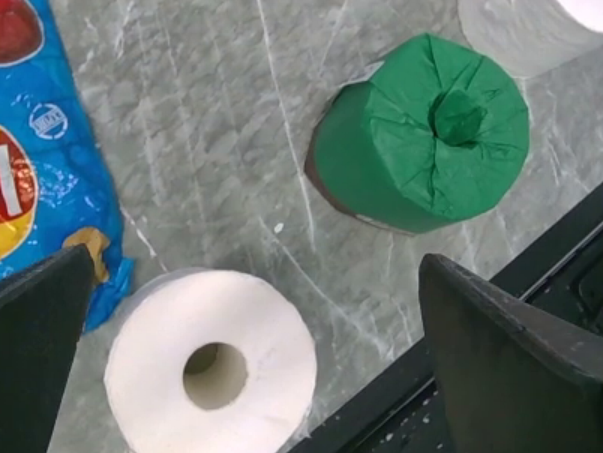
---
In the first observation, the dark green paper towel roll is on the right.
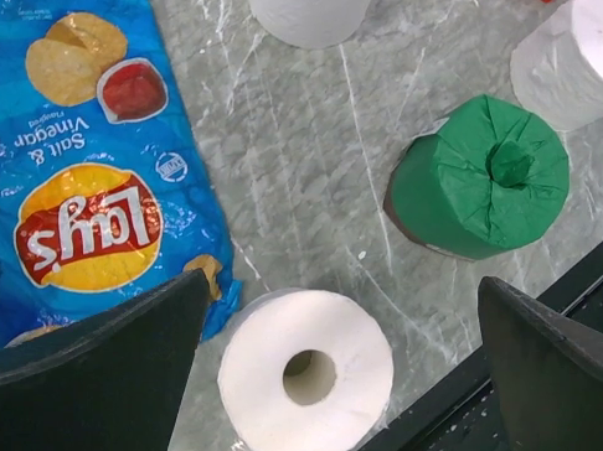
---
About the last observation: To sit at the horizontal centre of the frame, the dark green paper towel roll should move left.
